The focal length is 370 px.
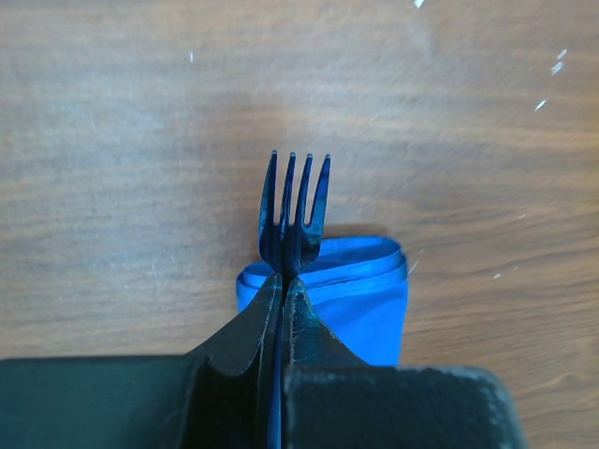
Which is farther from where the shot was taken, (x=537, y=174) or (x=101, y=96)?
(x=537, y=174)

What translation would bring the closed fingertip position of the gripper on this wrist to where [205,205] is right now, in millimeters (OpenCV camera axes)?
(-42, -36, 36)

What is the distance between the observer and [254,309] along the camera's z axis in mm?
107

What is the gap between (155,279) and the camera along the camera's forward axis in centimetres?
19.1

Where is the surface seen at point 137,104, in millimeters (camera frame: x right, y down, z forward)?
(-78, -57, 168)

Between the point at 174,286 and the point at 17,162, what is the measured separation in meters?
0.093

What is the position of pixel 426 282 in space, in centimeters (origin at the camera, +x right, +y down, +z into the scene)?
(7.0, 3.2, 21.2)

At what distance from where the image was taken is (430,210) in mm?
201

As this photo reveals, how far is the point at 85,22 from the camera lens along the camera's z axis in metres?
0.157

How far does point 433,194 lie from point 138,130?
15.4 cm

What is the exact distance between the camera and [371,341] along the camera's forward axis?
19.3 cm

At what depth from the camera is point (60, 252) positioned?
7.13 inches

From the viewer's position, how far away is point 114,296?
0.625 ft

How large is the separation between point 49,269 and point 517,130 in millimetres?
255

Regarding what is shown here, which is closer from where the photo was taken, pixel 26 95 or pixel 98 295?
pixel 26 95

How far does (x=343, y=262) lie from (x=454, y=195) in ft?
0.241

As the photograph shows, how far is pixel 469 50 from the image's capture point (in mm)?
181

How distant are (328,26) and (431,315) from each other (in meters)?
0.168

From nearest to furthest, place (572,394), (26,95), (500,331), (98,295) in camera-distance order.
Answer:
(26,95) < (98,295) < (500,331) < (572,394)

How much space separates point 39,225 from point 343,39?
0.173 m

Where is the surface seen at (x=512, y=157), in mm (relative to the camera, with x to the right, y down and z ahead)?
(114, -38, 199)

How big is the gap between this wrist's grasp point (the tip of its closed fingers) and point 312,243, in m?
0.021

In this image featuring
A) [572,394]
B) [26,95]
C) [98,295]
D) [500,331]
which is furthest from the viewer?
[572,394]

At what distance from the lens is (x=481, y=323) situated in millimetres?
224

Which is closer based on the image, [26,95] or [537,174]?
[26,95]

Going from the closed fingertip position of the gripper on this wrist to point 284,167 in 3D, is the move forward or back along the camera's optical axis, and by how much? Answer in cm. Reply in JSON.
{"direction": "forward", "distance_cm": 3.6}

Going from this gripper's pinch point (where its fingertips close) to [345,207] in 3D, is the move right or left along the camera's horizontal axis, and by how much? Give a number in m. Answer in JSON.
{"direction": "right", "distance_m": 0.029}
